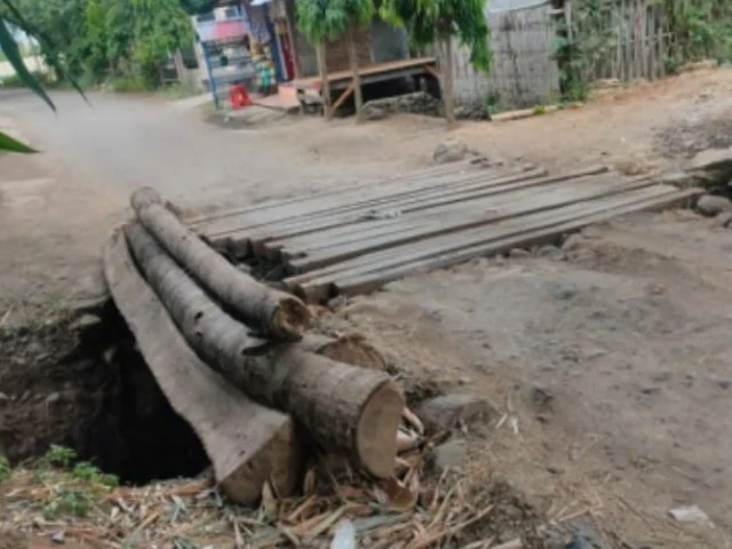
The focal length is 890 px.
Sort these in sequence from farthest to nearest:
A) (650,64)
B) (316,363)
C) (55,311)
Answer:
(650,64) > (55,311) > (316,363)

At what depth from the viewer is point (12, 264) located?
7.15 m

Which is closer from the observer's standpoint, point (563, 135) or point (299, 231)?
point (299, 231)

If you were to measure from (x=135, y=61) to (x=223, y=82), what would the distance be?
32.4 feet

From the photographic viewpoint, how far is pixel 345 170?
956 centimetres

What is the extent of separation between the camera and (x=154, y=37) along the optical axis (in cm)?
2546

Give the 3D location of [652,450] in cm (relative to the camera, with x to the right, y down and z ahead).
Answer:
(96, 59, 298)

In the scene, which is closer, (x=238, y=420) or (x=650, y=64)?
(x=238, y=420)

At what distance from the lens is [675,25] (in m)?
12.7

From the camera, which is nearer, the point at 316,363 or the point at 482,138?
the point at 316,363

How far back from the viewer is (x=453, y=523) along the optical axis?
2.78 meters

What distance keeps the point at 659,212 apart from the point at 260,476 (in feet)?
12.0

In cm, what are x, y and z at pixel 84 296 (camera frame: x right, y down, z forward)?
(-199, 16, 627)

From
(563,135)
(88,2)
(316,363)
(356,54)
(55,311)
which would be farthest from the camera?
(88,2)

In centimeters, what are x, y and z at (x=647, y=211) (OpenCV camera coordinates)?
(184, -41, 577)

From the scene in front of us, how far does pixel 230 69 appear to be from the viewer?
21.0 metres

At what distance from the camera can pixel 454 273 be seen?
5118 mm

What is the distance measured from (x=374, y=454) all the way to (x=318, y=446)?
0.35 metres

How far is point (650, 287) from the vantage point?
451cm

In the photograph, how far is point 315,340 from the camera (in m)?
3.53

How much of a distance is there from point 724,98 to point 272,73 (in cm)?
1253

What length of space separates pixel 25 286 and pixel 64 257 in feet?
2.44

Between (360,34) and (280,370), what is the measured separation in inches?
549
